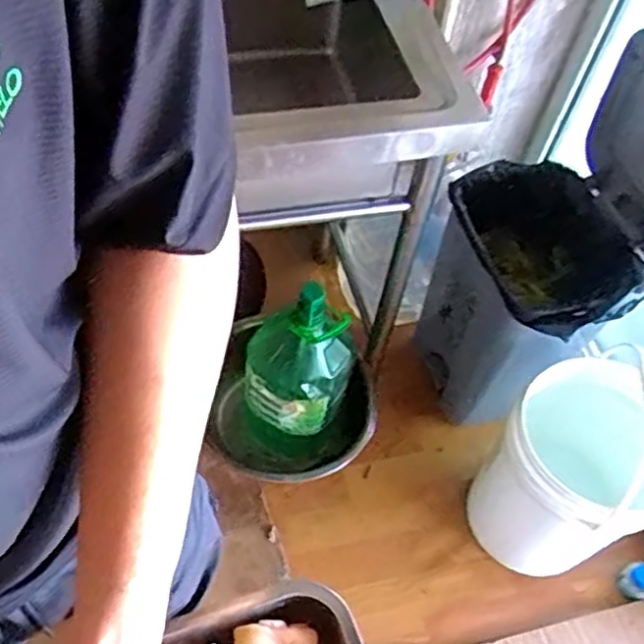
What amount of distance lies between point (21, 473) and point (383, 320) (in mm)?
1295

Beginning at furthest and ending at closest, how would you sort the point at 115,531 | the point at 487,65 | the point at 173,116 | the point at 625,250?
the point at 487,65 → the point at 625,250 → the point at 115,531 → the point at 173,116

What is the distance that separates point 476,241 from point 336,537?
669 millimetres

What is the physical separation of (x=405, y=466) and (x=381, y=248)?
497mm

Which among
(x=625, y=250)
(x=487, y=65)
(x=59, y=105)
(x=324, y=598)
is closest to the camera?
(x=59, y=105)

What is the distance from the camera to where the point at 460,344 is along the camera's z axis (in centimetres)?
162.9

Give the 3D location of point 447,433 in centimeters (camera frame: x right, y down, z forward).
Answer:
(29.6, 27.3, 173.5)

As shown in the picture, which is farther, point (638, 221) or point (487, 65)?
point (487, 65)

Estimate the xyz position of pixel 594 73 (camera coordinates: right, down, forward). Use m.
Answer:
(0.547, -0.497, 1.593)

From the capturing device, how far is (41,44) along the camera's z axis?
0.761 feet

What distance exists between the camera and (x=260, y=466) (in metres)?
1.526

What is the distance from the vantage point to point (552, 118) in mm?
1730

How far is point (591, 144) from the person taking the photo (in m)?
1.537

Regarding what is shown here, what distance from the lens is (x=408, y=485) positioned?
5.223 feet

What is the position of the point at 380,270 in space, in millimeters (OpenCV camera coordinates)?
(129, -113, 1710)

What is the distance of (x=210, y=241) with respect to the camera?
1.173ft

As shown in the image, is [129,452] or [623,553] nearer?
[129,452]

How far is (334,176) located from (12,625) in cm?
87.2

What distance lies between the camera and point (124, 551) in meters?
0.342

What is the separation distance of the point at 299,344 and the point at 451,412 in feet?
1.873

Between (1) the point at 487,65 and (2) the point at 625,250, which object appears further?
(1) the point at 487,65

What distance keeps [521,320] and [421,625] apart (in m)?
0.630

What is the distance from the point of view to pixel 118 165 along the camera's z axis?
31.0 centimetres
